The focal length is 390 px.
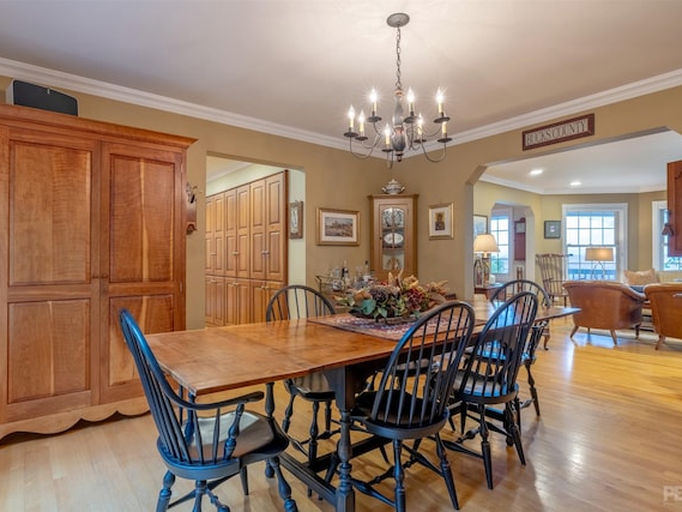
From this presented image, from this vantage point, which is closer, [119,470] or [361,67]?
[119,470]

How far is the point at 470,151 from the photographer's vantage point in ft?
14.3

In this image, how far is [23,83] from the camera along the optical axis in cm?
246

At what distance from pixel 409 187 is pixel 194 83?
282 centimetres

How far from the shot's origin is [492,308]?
287cm

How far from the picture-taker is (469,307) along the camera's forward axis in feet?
5.33

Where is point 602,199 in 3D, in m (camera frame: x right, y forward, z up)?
(5.35, 8.16, 1.15)

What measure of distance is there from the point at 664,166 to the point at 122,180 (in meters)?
7.40

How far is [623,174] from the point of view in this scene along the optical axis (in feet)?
22.1

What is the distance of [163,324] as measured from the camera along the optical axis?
2874 mm

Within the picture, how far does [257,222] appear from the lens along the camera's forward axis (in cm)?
528

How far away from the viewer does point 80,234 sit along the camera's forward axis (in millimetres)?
2547

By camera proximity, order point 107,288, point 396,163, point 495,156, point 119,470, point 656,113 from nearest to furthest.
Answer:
point 119,470
point 107,288
point 656,113
point 495,156
point 396,163

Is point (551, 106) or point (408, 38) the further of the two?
point (551, 106)

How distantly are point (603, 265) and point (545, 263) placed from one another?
54.6 inches

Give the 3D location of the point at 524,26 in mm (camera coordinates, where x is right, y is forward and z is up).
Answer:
(1079, 2335, 1349)

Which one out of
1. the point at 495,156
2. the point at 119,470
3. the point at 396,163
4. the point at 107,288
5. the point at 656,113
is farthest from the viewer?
the point at 396,163

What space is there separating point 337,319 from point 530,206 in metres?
6.74

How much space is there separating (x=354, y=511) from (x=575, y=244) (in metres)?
8.33

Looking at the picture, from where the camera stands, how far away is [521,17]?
224 cm

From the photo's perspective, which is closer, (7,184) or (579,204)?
(7,184)

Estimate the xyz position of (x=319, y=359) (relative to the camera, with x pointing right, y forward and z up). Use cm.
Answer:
(-8, 152, -40)

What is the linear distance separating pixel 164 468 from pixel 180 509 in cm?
41
